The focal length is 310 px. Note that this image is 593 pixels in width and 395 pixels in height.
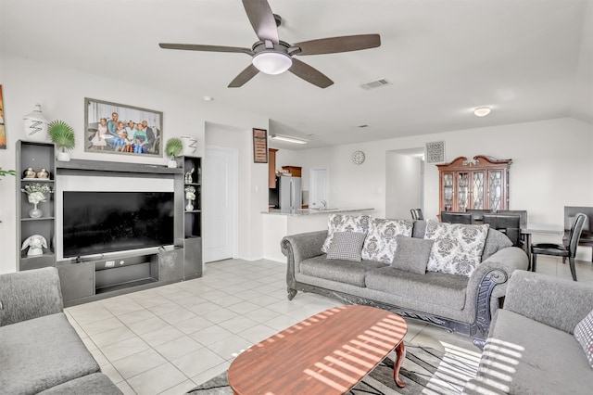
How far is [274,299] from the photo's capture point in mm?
3609

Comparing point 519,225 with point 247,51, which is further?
point 519,225

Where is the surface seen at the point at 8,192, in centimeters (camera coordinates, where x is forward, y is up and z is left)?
(322, 5, 296)

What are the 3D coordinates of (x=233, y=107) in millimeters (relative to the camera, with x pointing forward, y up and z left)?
(5141, 1482, 1041)

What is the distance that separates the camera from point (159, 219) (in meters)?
4.27

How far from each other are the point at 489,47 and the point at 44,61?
466 cm

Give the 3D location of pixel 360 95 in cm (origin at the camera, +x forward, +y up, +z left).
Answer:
(454, 148, -93)

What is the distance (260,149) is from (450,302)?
4.06m

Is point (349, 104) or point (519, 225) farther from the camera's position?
point (349, 104)

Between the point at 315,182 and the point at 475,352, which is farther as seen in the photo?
the point at 315,182

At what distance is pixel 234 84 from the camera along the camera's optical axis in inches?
121

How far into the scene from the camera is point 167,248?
4281 millimetres

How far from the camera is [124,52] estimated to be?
3.22 m

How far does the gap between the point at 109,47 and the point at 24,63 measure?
106 centimetres

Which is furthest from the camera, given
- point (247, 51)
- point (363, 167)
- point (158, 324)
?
point (363, 167)

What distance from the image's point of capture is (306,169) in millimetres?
9789

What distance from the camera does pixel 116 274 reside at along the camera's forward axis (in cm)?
399

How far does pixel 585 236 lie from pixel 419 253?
3435mm

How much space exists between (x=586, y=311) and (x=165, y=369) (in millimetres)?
2645

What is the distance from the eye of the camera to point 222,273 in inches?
188

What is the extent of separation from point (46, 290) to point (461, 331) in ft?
9.67

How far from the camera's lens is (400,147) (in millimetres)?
7758

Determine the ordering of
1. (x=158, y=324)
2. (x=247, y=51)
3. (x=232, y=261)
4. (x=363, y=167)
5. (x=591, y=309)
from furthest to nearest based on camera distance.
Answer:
(x=363, y=167)
(x=232, y=261)
(x=158, y=324)
(x=247, y=51)
(x=591, y=309)
